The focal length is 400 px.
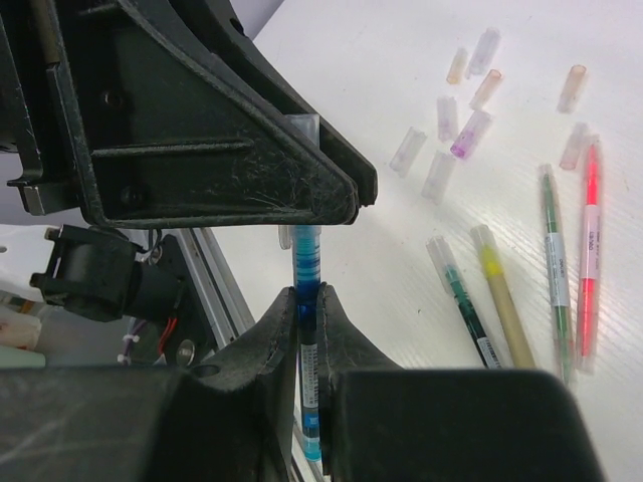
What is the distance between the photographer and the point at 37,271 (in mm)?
353

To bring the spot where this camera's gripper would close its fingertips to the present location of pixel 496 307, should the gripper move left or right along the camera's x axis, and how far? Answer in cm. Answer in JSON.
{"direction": "right", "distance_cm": 12.0}

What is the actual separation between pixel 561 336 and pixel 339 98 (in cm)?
32.3

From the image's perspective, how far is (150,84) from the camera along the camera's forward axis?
116 mm

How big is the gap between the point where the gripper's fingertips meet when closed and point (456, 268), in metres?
0.177

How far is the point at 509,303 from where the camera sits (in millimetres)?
257

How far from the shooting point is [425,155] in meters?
0.344

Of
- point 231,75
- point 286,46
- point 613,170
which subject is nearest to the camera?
point 231,75

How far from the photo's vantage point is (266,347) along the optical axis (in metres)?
0.089

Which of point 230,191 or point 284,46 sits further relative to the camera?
point 284,46

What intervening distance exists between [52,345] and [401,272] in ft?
1.988

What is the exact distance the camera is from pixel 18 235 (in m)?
0.357

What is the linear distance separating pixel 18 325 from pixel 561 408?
0.812m

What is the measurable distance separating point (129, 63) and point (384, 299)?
0.250m

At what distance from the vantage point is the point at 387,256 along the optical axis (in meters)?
0.332

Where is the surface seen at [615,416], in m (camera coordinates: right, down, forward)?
(0.157, 0.093, 0.211)

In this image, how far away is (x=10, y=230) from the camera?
1.174ft

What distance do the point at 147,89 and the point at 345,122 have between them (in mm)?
324

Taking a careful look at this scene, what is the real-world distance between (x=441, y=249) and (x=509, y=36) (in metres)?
0.195

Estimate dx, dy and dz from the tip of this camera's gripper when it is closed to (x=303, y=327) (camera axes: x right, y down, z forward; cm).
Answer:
(-0.1, 0.7, -2.4)

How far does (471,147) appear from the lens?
0.319 meters

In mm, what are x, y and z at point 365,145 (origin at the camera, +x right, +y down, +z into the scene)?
(41, -97, 391)

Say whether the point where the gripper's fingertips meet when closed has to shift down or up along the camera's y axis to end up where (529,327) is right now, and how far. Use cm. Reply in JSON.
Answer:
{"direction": "down", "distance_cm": 3.4}

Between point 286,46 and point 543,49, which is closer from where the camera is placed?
point 543,49

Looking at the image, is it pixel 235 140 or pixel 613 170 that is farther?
pixel 613 170

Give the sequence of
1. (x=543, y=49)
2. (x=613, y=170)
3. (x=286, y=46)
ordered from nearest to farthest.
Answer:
(x=613, y=170)
(x=543, y=49)
(x=286, y=46)

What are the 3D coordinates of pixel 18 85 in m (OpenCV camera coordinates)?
(-0.091, -0.047, 0.117)
